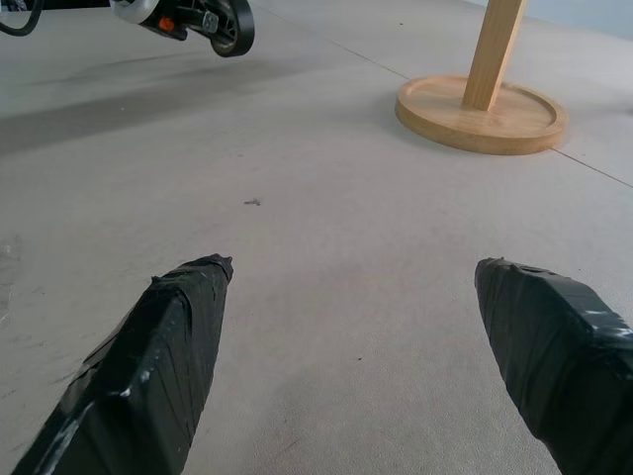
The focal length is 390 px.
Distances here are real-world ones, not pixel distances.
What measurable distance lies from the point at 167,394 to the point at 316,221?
14.8cm

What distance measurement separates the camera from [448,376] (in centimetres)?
13.8

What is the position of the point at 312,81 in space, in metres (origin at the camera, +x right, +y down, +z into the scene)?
(0.001, -0.142, 0.357)

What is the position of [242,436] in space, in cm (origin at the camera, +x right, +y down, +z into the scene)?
(-2.1, 6.2, 12.1)

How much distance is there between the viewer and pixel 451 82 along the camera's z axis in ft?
1.125

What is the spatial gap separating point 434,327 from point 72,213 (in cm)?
18.8

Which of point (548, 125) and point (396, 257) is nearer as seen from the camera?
point (396, 257)

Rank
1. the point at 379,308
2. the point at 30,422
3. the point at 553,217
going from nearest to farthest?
the point at 30,422 < the point at 379,308 < the point at 553,217

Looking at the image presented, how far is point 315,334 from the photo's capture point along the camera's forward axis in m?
0.151

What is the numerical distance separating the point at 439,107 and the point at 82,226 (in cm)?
25.7

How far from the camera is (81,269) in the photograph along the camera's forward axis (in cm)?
17.4

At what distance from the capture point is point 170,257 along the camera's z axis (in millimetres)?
182

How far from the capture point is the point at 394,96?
0.339m

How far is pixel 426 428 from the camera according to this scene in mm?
124

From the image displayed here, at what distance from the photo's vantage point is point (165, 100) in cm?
31.6

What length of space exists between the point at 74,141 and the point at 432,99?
0.877 ft

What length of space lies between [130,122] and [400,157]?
0.197 meters

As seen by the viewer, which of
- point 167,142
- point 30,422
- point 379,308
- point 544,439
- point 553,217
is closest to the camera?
point 544,439

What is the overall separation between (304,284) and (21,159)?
206 millimetres

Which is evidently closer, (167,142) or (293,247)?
(293,247)

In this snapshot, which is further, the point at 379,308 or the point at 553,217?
the point at 553,217

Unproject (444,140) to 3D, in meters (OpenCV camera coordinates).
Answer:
(0.095, -0.069, 0.276)

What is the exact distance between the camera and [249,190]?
224 mm
